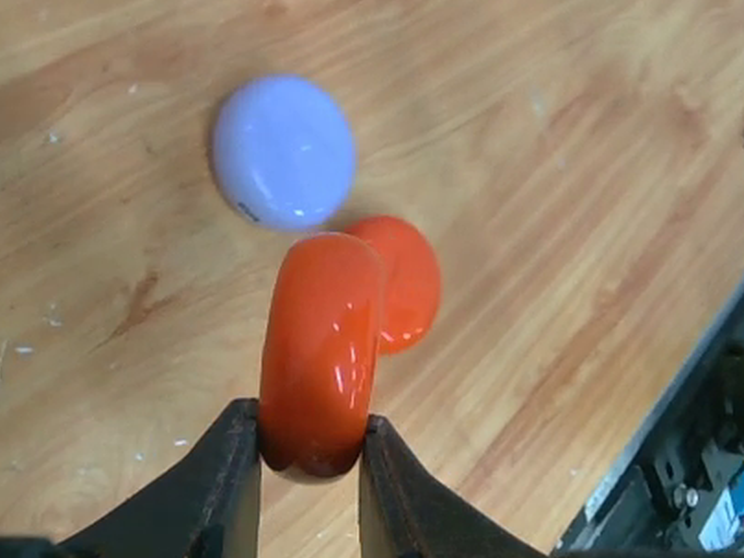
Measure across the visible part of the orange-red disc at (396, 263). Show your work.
Physical size ≈ 4.5 cm
Opposite edges: (383, 215), (419, 339)
Size in pixels = √((419 − 383)² + (339 − 215)²) = 129 px
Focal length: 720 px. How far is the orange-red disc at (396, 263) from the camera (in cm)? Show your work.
Distance = focal length × physical size ÷ size in pixels = 720 × 4.5 ÷ 129 = 25.1 cm
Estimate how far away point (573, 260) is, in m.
0.347
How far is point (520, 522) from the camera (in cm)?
32.0
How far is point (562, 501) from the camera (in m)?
0.339
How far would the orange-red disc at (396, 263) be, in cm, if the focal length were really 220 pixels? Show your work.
Distance = focal length × physical size ÷ size in pixels = 220 × 4.5 ÷ 129 = 7.7 cm
